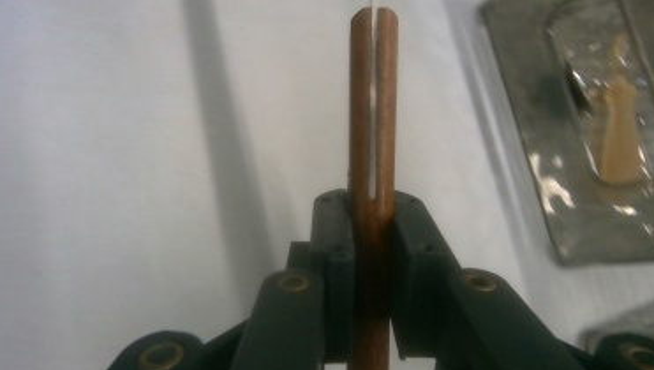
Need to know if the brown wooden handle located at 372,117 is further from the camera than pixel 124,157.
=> nope
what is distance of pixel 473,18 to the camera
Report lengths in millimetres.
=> 209 mm
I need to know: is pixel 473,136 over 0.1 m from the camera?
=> yep
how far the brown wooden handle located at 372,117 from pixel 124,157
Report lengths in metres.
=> 0.080 m
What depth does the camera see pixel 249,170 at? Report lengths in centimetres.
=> 13.3 cm
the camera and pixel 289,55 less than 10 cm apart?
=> nope
